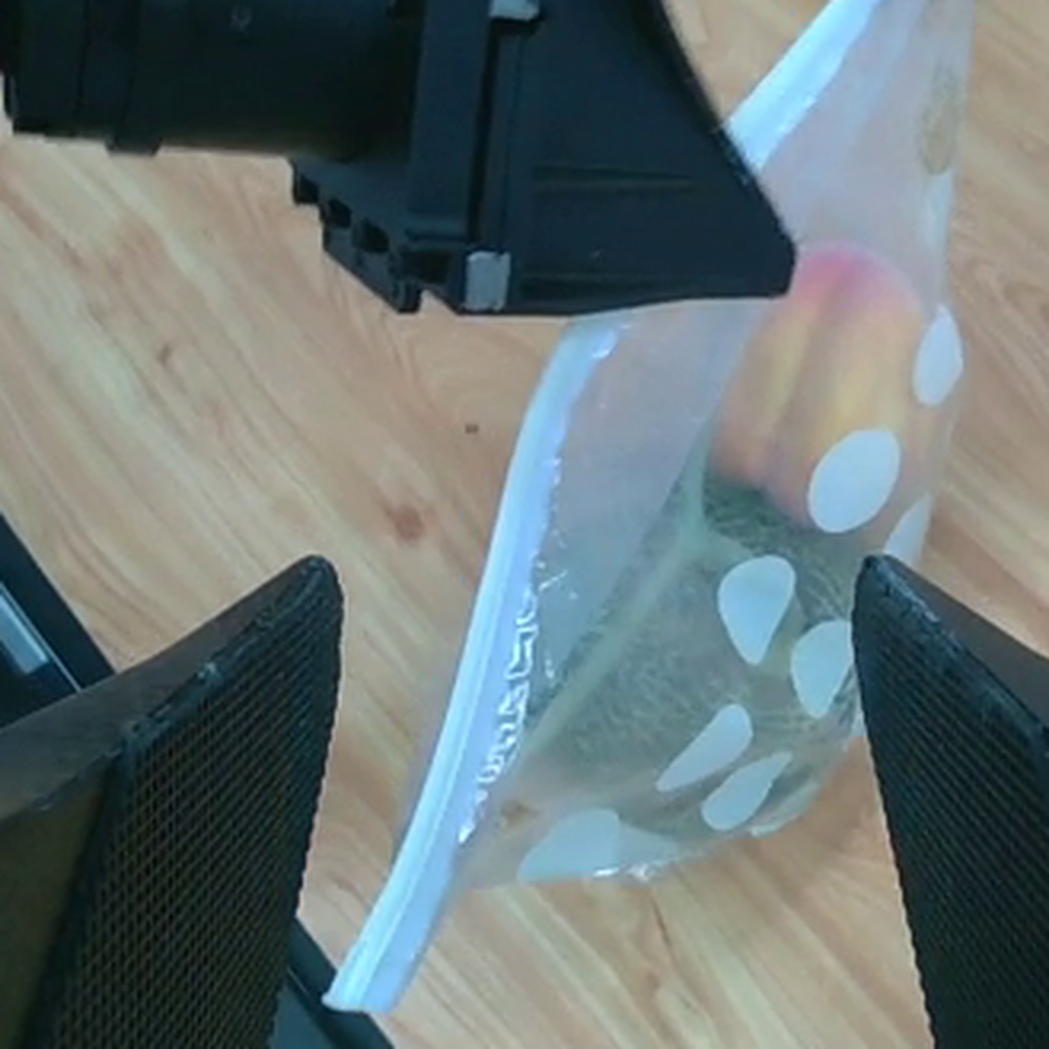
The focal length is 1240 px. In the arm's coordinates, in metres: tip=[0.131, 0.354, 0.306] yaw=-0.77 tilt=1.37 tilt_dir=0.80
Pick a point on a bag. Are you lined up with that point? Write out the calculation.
Bag: pixel (722, 454)
Going straight down, the gripper lands at: (604, 918)
Offset right in the picture ≈ 0.028 m
Offset up in the picture ≈ 0.080 m
Picture right, in the arm's axes = (cos(yaw), sin(yaw)) = (cos(-0.77), sin(-0.77)) = (0.718, -0.696)
Picture up, in the arm's axes = (-sin(yaw), cos(yaw)) = (0.696, 0.718)
Move = offset right · picture right + offset up · picture up = 0.028 · (0.718, -0.696) + 0.080 · (0.696, 0.718) = (0.076, 0.038) m
Target = tip + move = (0.131, 0.354) + (0.076, 0.038) = (0.207, 0.392) m
Distance to move = √(0.076² + 0.038²) = 0.085 m
Lined up (within 0.02 m)? 0.085 ≥ 0.02, so no
